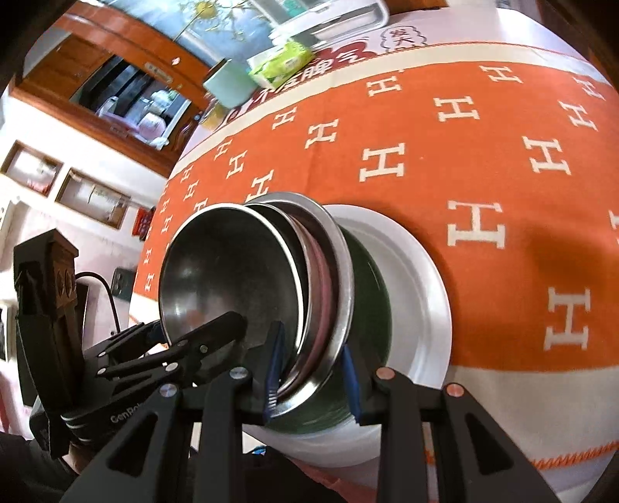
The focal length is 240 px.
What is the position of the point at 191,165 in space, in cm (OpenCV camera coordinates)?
(-31.0, -26.3, 52.1)

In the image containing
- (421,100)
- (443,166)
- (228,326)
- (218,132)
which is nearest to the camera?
(228,326)

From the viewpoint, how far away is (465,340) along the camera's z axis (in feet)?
0.419

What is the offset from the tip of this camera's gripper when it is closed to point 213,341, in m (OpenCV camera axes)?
(-0.060, 0.009, 0.002)

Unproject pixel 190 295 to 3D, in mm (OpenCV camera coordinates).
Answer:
(-85, 21, 152)

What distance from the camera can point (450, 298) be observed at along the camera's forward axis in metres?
0.142

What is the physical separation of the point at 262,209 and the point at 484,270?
15.1 cm

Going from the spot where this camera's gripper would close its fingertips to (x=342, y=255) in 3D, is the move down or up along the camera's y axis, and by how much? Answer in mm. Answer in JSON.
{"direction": "up", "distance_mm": 42}

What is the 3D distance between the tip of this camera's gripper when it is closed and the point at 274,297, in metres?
0.035

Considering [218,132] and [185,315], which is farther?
[218,132]

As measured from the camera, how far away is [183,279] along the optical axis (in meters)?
0.149

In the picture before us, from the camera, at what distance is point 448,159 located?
16.7cm

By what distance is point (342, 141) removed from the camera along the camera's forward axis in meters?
0.243

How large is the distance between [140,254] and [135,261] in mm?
64

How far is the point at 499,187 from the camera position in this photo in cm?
13.6

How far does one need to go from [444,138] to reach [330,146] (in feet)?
0.427

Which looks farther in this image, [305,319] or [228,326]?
[228,326]

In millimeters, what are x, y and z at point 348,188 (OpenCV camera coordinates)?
(37, -76, 219)

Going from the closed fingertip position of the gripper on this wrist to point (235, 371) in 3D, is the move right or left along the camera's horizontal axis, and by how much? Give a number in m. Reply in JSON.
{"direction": "left", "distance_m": 0.029}

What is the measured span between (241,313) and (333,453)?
124mm

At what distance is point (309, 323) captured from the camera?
0.098 metres

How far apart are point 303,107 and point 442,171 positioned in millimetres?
259

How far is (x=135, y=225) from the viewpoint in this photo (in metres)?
1.221

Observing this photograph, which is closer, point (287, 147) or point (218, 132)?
point (287, 147)

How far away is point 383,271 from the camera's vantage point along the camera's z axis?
0.161m

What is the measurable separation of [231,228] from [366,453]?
0.175 m

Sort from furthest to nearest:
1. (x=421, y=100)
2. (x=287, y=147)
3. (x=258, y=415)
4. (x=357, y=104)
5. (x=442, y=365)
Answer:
(x=287, y=147) → (x=357, y=104) → (x=421, y=100) → (x=442, y=365) → (x=258, y=415)
